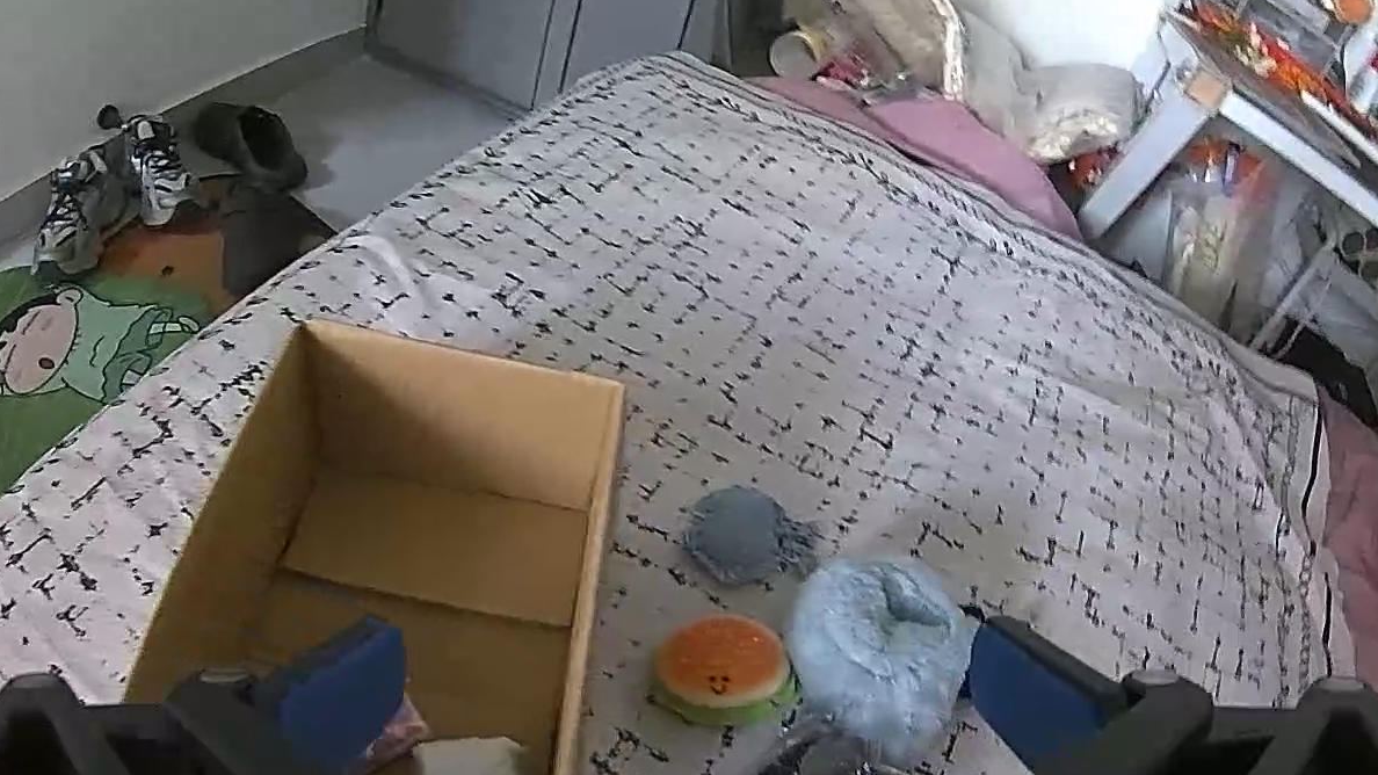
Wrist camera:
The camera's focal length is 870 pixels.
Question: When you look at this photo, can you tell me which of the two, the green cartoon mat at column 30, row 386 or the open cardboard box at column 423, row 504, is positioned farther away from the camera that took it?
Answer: green cartoon mat

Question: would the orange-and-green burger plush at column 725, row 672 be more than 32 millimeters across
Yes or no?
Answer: yes

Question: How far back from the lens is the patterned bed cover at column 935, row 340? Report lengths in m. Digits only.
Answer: 0.600

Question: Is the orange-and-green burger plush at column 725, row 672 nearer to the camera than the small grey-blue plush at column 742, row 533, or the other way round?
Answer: orange-and-green burger plush

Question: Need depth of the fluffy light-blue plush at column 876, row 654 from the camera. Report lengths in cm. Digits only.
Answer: 33.4

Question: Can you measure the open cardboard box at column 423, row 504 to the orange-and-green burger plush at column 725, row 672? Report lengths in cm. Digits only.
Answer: 16.5

